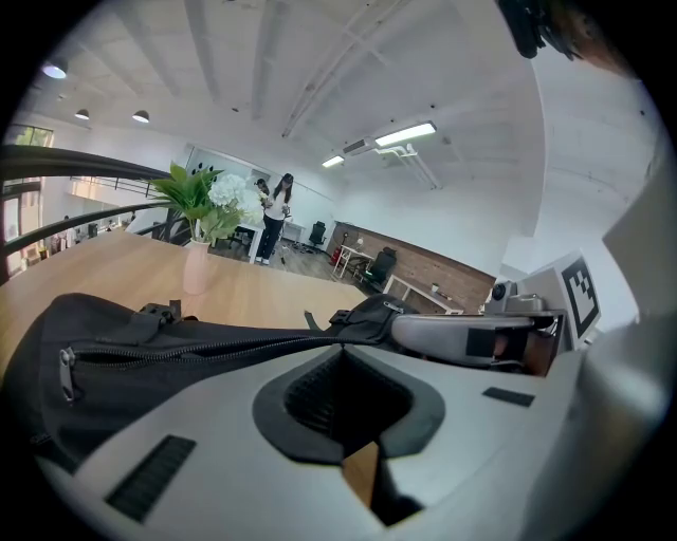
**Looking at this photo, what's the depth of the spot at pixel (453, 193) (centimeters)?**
roughly 258.3 centimeters

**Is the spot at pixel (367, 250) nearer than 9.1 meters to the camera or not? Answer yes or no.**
yes

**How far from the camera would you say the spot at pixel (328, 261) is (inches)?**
roughly 202.1 inches

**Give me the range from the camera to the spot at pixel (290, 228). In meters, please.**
roughly 5.502 meters

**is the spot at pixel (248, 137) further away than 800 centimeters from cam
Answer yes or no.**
no

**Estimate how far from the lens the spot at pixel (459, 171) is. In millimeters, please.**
roughly 2415 millimeters

